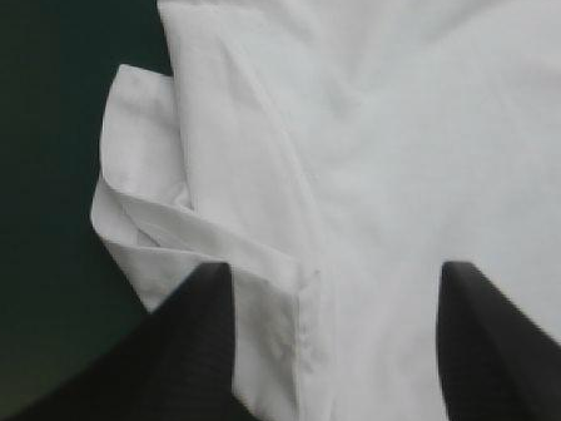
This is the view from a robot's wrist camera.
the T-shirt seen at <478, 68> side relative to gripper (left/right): right
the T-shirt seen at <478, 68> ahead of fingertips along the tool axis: 21.1 centimeters
